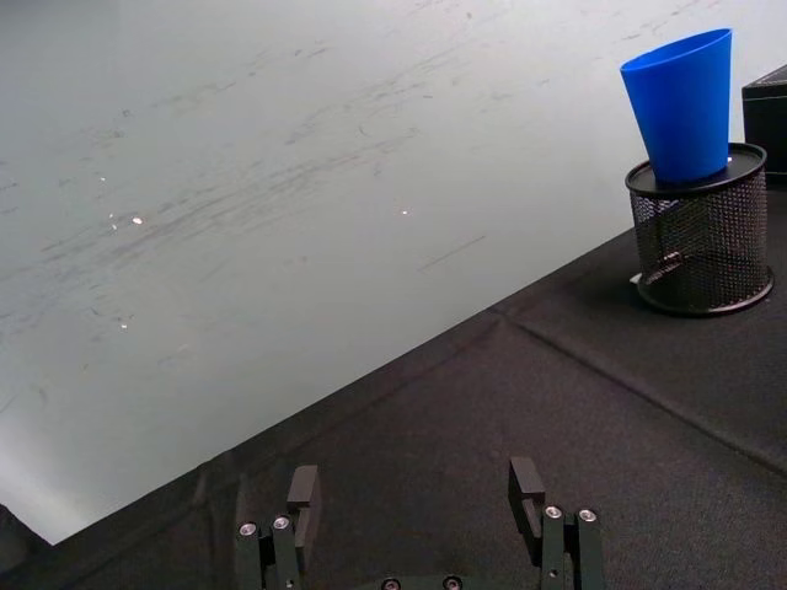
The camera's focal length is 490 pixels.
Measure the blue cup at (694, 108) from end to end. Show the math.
True size ≈ 9.1 cm
Endpoints: (673, 43), (715, 171)
Apparent size = √((715 − 673)² + (171 − 43)²) = 135 px
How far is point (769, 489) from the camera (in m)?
0.223
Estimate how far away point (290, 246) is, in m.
0.660
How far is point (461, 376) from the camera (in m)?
0.387
